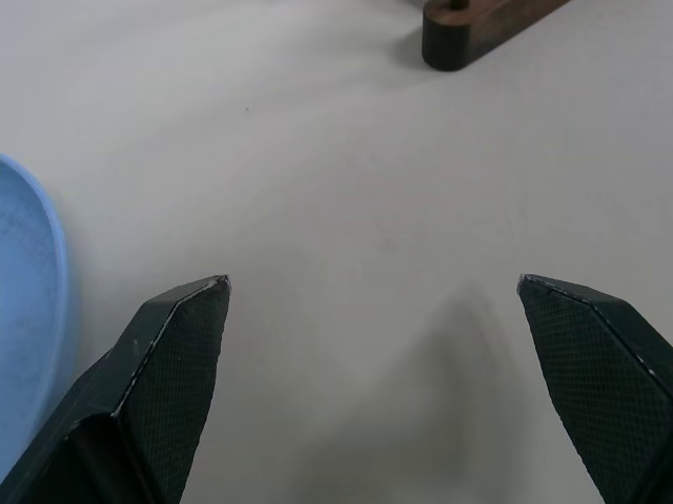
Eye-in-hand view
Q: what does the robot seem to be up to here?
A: the gripper is open and empty over a pale surface, so it may be about to pick something up.
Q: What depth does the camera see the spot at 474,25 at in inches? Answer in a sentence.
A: Seen from the camera, the spot at 474,25 lies at a depth of 6.2 inches.
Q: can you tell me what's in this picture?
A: an open dark gripper is over a pale surface, with part of a blue round-edged item on the left and the end of a dark brown wooden piece at the top.
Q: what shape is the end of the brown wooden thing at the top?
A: its end is rounded.
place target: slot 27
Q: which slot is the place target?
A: the place target is slot 27.
